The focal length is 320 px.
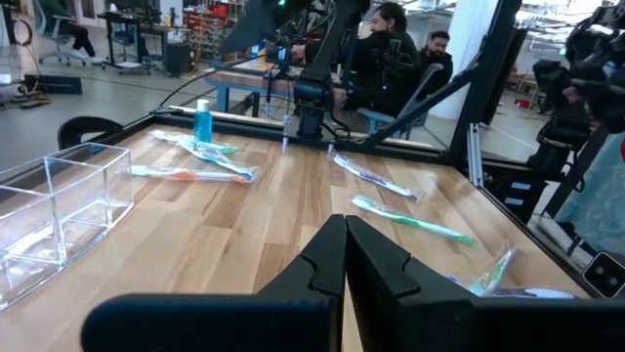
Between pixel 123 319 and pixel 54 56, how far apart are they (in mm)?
4635

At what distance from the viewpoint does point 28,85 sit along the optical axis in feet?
9.79

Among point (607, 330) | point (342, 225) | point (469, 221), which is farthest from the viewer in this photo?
point (469, 221)

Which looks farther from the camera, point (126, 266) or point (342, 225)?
point (126, 266)

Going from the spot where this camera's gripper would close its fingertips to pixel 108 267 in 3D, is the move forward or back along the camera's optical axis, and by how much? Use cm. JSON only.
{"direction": "forward", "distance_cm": 16.2}

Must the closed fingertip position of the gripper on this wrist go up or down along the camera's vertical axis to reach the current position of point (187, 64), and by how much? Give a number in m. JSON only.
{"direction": "up", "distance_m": 1.357}

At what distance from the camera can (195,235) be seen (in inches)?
12.83

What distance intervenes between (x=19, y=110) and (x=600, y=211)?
14.354 feet

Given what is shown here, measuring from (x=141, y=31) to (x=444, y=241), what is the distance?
434.2cm

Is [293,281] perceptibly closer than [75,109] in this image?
Yes

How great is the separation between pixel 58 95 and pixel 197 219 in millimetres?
3561

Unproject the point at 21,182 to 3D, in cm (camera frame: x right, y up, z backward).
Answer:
(-33.7, -0.4, -36.0)

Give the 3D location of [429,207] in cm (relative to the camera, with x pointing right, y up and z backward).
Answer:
(17.6, -4.5, -48.5)

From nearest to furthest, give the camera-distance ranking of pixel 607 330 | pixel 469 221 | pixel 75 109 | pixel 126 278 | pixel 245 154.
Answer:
pixel 607 330 → pixel 126 278 → pixel 469 221 → pixel 245 154 → pixel 75 109

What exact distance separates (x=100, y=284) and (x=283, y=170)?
0.28 m

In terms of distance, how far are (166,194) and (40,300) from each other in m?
0.17

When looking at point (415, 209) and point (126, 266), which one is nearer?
point (126, 266)

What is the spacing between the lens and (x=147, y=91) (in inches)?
130.50

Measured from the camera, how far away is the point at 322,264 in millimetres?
70

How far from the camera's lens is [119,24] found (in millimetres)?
3626

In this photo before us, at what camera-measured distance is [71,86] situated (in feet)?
10.35

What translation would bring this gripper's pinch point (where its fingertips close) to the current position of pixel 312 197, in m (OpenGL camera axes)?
(-0.013, -0.006, -0.319)

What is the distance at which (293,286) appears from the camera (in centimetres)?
6.0

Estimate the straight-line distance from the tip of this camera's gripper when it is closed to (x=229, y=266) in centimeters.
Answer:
21.5

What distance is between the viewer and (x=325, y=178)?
48.7 cm

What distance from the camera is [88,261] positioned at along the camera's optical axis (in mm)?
273

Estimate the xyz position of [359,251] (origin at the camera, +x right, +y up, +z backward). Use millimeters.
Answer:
(11, -18, -80)
